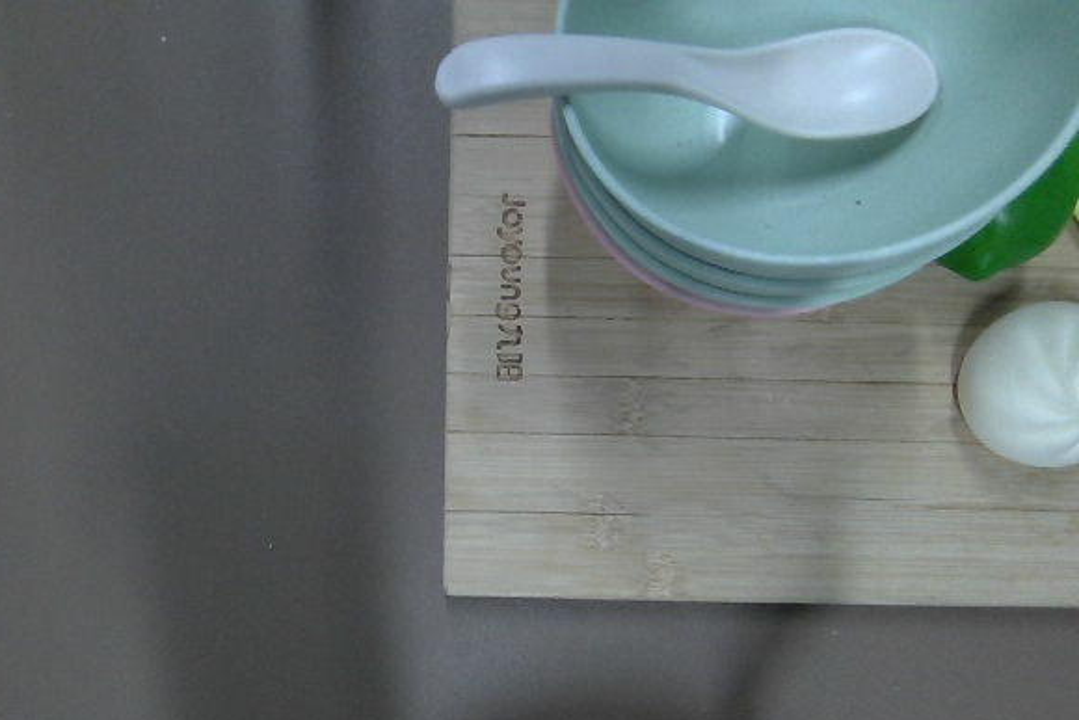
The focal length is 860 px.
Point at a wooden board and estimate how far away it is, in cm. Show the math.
Pixel: (683, 454)
Opposite edges: (447, 348), (960, 358)
Size in the image = √((960 - 447)² + (358 - 348)²) = 513 px
Actual size ≈ 19.9 cm
Depth = focal length × actual size / size in the image = 860 × 19.9 / 513 = 33.4 cm
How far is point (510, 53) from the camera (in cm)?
22.5
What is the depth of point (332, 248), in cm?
34.2
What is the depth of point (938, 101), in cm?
25.9
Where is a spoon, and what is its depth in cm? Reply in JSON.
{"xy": [845, 82], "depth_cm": 26.0}
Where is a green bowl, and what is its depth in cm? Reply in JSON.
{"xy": [750, 200], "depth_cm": 27.3}
